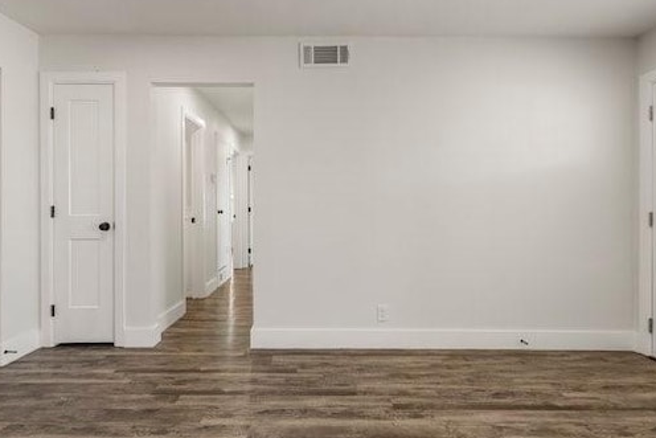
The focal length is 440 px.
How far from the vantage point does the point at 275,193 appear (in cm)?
351

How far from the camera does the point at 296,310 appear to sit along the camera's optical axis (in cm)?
355

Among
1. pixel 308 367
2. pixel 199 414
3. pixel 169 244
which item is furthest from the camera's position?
pixel 169 244

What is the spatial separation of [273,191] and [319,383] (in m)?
1.48

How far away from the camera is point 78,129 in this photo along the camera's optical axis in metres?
3.47

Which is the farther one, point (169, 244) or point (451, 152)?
point (169, 244)

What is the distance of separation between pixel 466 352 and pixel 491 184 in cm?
133

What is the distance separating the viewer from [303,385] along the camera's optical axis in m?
2.81

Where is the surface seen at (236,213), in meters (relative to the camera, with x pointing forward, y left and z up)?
(8.09, 1.70, 0.10)

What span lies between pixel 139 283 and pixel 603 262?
3710 millimetres

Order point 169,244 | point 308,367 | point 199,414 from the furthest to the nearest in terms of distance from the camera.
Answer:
point 169,244, point 308,367, point 199,414

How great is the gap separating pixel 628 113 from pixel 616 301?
1.50m

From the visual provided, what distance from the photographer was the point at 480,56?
3482mm

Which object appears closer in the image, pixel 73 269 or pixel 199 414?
pixel 199 414

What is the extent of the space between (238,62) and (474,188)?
214 cm

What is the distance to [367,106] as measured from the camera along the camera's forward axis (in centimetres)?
349

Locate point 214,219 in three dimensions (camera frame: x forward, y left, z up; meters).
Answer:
(6.07, 1.56, 0.00)

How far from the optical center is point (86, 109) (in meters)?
3.47

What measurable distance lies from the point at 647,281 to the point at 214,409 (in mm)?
3282

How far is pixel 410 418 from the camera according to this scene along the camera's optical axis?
7.85ft

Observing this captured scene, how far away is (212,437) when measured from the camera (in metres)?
2.21

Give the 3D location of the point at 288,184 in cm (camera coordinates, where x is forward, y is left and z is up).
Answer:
(351, 31, 28)

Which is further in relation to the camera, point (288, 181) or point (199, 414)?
point (288, 181)
